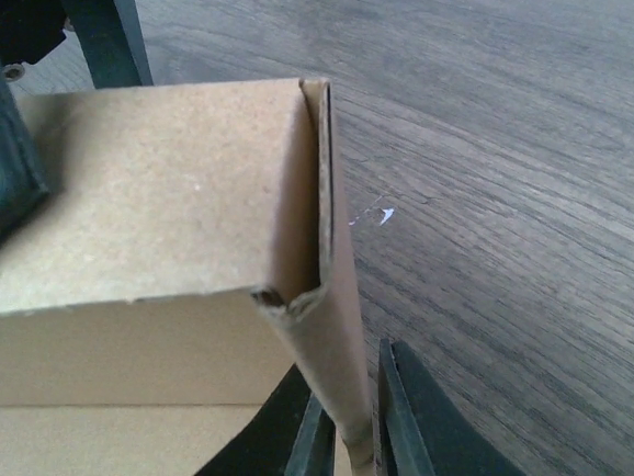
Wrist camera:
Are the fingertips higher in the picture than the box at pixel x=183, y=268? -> No.
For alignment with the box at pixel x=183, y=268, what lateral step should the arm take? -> Left by 1.7 centimeters.
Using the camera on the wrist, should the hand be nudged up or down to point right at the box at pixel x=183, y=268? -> Up.
